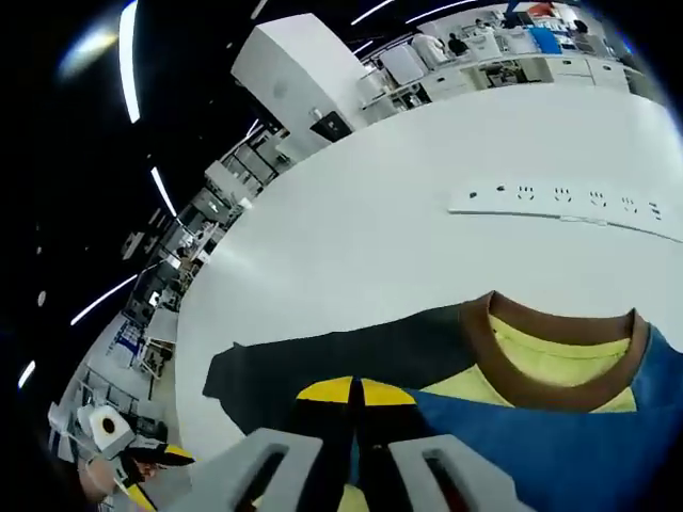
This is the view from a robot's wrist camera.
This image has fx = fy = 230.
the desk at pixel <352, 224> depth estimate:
33.7cm
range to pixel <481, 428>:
9.2cm
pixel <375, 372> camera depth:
16.4cm
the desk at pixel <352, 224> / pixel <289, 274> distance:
13.1cm
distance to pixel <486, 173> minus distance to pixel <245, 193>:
-477.1cm
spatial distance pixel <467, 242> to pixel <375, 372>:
14.2cm
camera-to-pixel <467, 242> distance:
19.1cm
